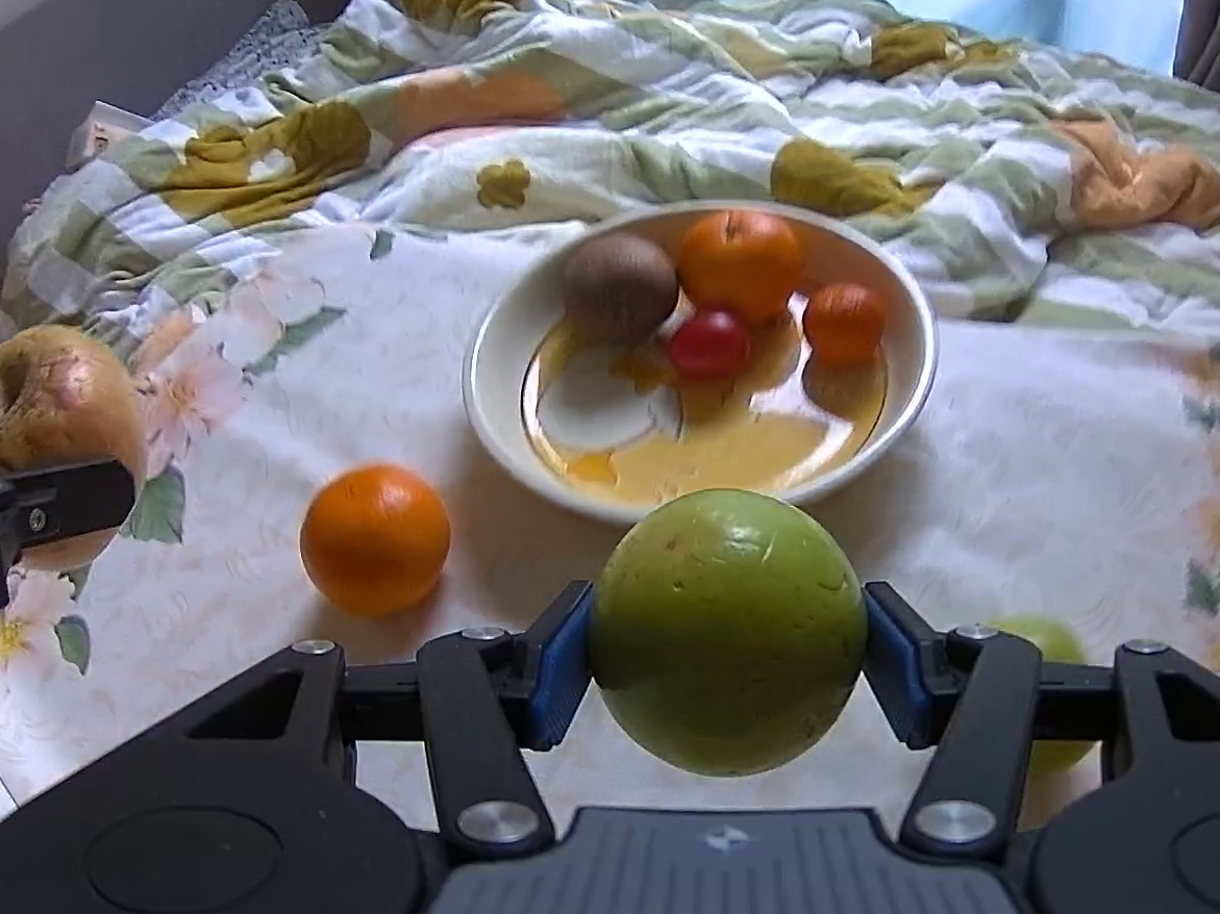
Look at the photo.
In 'the green fruit at (726, 620) is ___ the camera than the glossy red fruit at (710, 348)', which phrase, farther from or closer to, would make the sentence right? Closer to.
Subtracting the camera distance of the glossy red fruit at (710, 348) from that of the green fruit at (726, 620), is the result positive or negative? Negative.
